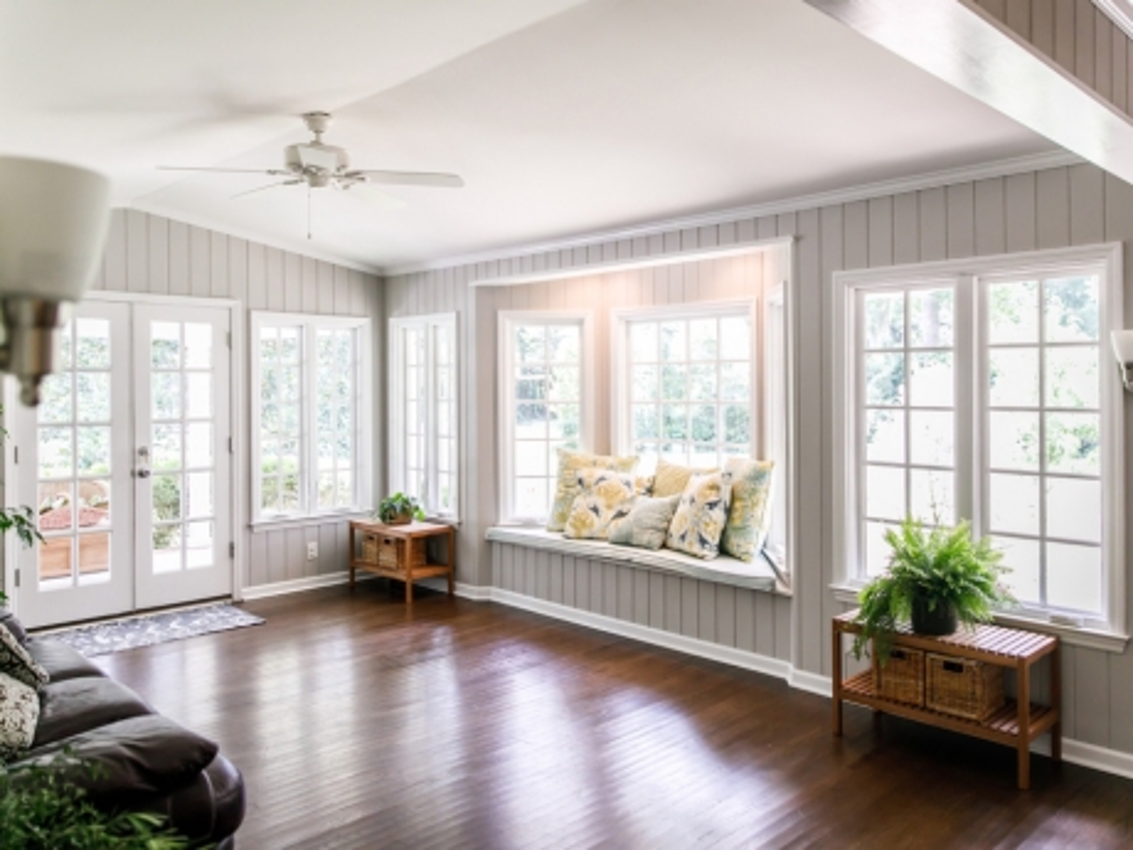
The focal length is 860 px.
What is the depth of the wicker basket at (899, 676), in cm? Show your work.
Opposite edges: (899, 646), (899, 703)
Actual size ≈ 23.5 cm
Size in pixels = 703 − 646 = 57 px
Distance from the camera = focal length × actual size / size in pixels = 860 × 23.5 / 57 = 354.6 cm
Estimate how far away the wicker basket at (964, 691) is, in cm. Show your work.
Opposite edges: (925, 687), (1004, 687)
Actual size ≈ 31.5 cm
Size in pixels = 1004 − 925 = 79 px
Distance from the camera = focal length × actual size / size in pixels = 860 × 31.5 / 79 = 342.9 cm
